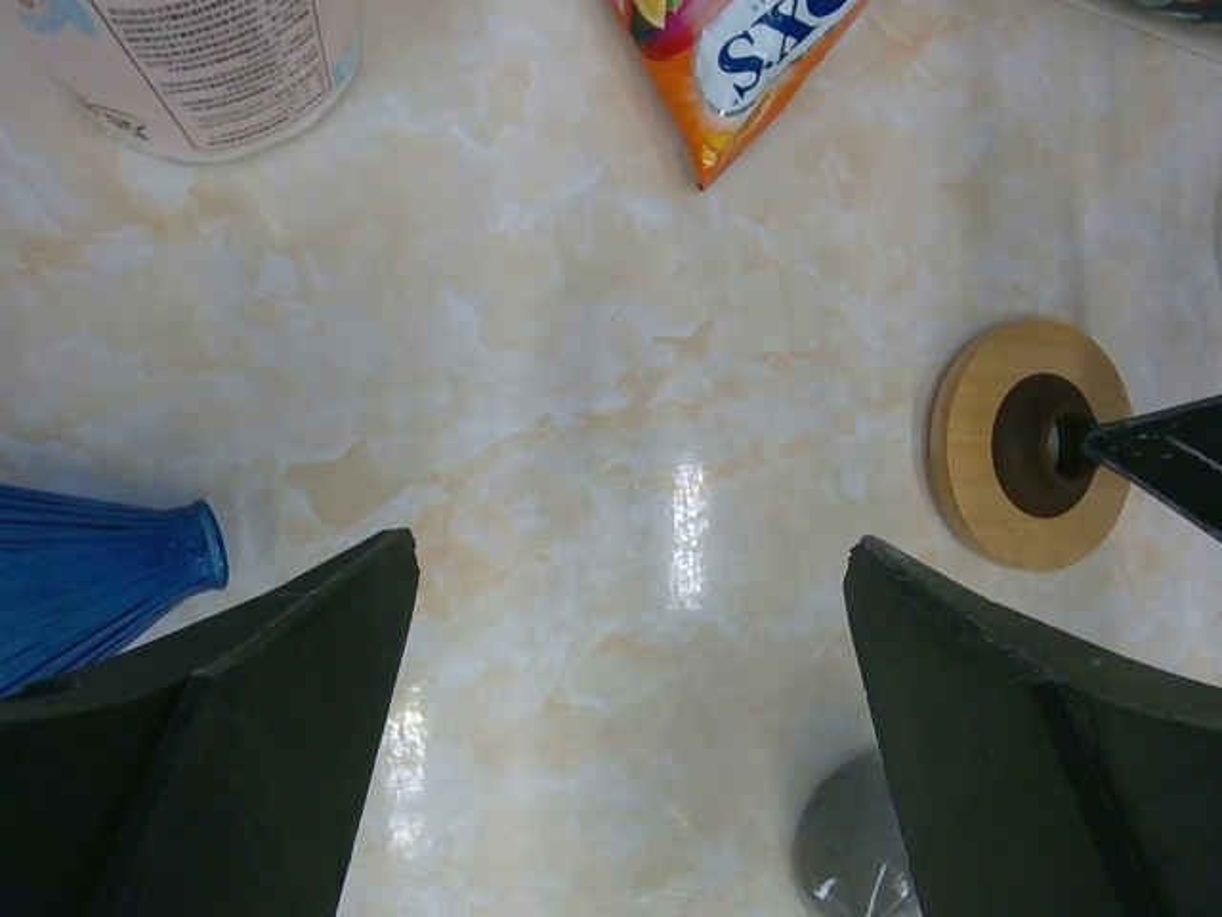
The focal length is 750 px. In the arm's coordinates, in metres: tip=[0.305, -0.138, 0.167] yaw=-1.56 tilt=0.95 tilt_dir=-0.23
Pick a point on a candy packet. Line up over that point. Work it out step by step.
Candy packet: pixel (728, 62)
Spot straight below the gripper: (510, 522)
Gap right in the image ≈ 0.072 m
Gap up in the image ≈ 0.167 m
Image right, in the arm's axes = (cos(yaw), sin(yaw)) = (cos(-1.56), sin(-1.56)) = (0.011, -1.000)
Image up, in the arm's axes = (-sin(yaw), cos(yaw)) = (1.000, 0.011)
Move = gap right · image right + gap up · image up = 0.072 · (0.011, -1.000) + 0.167 · (1.000, 0.011) = (0.168, -0.070) m
New position = tip + move = (0.305, -0.138) + (0.168, -0.070) = (0.473, -0.208) m
Length of the move = √(0.168² + (-0.070)²) = 0.182 m
Lined up before moving (within 0.02 m)? 0.182 ≥ 0.02, so no
